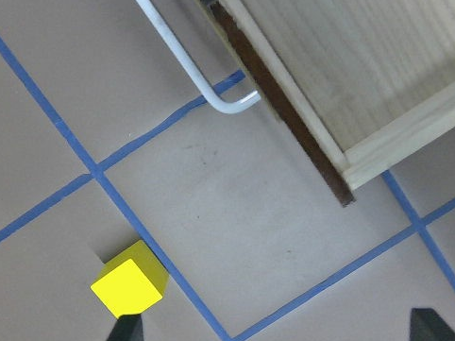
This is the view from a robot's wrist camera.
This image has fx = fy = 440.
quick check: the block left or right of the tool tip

left

